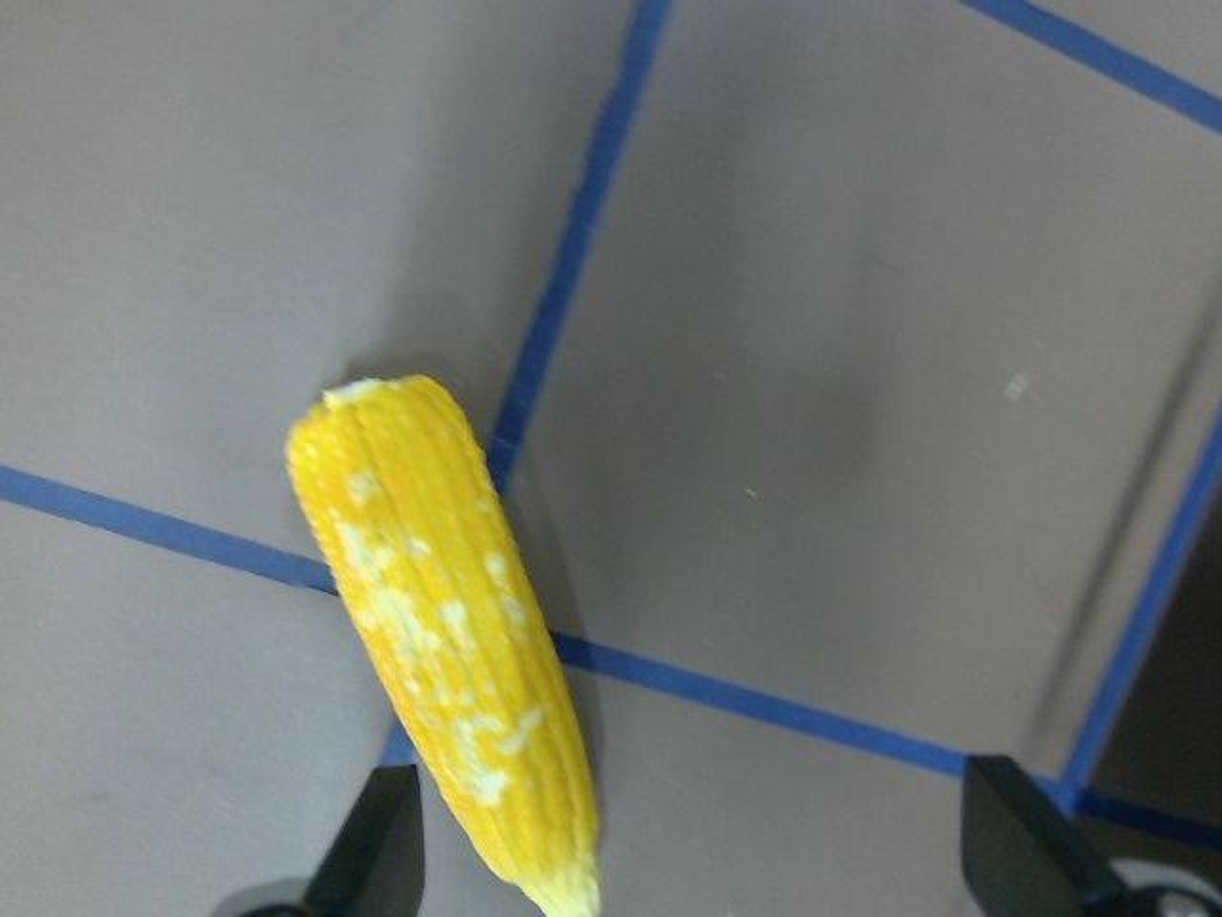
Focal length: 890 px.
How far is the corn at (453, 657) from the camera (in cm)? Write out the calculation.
Physical size ≈ 4.9 cm
Edge pixels: (383, 687), (544, 619)
Size in the image = √((544 - 383)² + (687 - 619)²) = 175 px
Distance from the camera = focal length · physical size / size in the image = 890 · 4.9 / 175 = 24.9 cm
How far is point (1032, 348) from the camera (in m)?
0.303
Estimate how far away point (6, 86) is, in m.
0.240
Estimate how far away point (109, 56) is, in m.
0.243
